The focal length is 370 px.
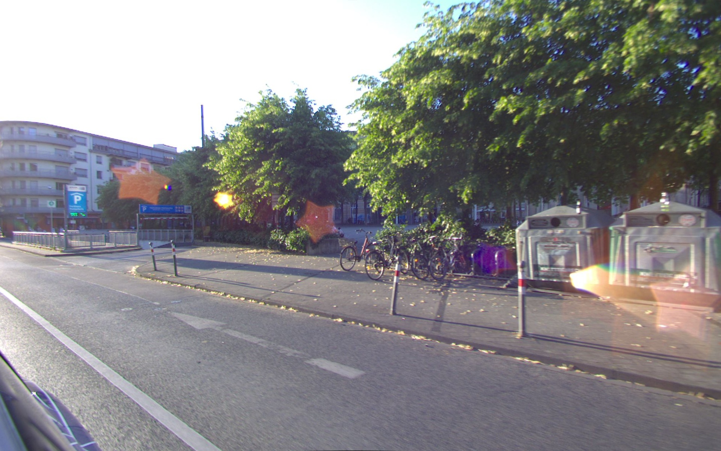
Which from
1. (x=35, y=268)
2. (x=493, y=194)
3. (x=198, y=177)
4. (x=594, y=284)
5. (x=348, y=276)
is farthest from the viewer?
(x=198, y=177)

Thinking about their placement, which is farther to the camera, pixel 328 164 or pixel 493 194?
pixel 328 164

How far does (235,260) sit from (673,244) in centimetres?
1341

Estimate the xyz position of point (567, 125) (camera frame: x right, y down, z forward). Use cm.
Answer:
(430, -195, 758)

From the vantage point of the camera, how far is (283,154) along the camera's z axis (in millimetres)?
17100

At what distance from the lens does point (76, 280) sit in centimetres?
1112

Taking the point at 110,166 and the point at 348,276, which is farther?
the point at 110,166

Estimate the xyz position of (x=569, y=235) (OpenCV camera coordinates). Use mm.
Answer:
(3869, 198, 6765)

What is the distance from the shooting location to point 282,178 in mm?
16772

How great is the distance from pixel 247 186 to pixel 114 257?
315 inches

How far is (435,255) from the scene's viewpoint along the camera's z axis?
9.02m

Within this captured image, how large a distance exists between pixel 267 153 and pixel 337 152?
3.63 metres

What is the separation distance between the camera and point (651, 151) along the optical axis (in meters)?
7.21

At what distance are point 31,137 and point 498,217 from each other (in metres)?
75.6

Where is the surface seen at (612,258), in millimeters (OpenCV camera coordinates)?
(4356, 560, 6328)

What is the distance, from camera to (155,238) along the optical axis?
32.8 metres

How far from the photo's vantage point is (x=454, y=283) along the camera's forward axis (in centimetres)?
834

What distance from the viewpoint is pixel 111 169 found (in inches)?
2876

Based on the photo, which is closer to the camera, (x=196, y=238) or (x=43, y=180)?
(x=196, y=238)

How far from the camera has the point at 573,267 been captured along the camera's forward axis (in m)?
6.74

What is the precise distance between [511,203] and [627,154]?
8.12 ft

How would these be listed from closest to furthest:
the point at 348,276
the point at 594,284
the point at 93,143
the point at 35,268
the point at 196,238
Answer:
the point at 594,284, the point at 348,276, the point at 35,268, the point at 196,238, the point at 93,143

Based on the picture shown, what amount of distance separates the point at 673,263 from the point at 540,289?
2107mm
